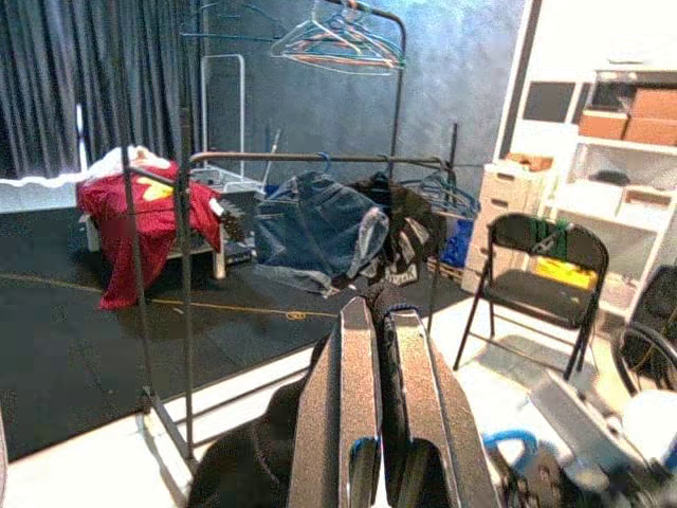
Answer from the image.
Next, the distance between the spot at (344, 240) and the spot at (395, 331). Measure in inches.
41.1 inches
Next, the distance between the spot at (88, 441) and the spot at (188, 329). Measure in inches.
20.9 inches
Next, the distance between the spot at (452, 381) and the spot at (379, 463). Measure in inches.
0.8 inches
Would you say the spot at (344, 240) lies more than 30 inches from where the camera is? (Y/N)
Y
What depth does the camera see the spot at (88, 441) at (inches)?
46.9 inches
